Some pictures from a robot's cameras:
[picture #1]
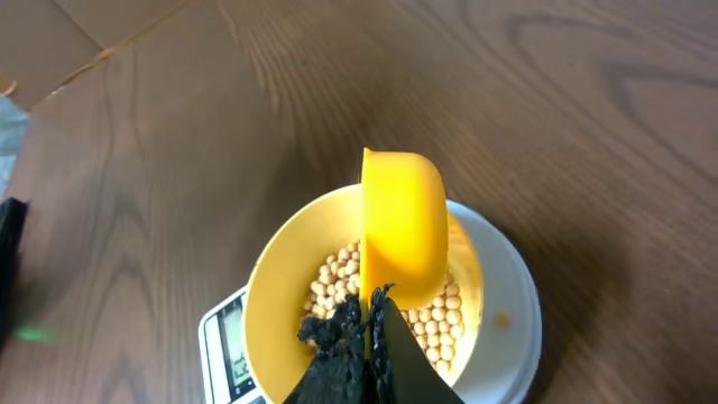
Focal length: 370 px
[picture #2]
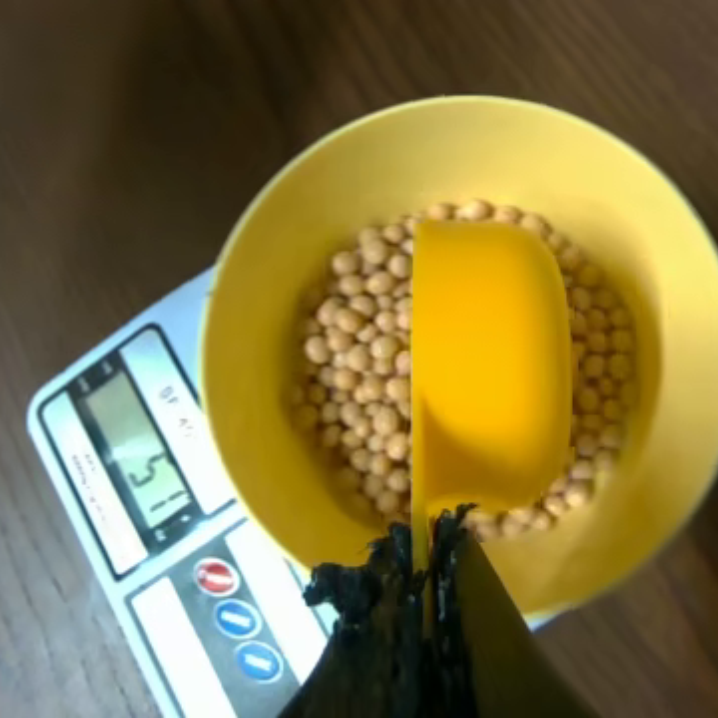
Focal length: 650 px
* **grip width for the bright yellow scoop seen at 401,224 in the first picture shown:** 1.3 in
